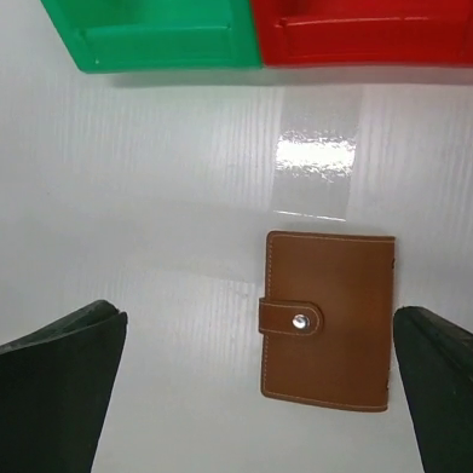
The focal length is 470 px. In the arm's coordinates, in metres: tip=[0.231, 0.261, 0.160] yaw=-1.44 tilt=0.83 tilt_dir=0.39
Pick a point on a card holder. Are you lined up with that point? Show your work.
Card holder: pixel (328, 321)
Where the gripper would land if it went straight down: (325, 275)
Gap right in the picture ≈ 0.002 m
Gap up in the picture ≈ -0.028 m
Picture right, in the arm's axes = (cos(yaw), sin(yaw)) = (cos(-1.44), sin(-1.44)) = (0.130, -0.991)
Picture up, in the arm's axes = (-sin(yaw), cos(yaw)) = (0.991, 0.130)
Move = gap right × picture right + gap up × picture up = 0.002 × (0.130, -0.991) + (-0.028) × (0.991, 0.130) = (-0.027, -0.006) m
New position = tip + move = (0.231, 0.261) + (-0.027, -0.006) = (0.204, 0.255) m
Distance to move = √((-0.027)² + (-0.006)²) = 0.028 m
Lined up (within 0.02 m)? 0.028 ≥ 0.02, so no
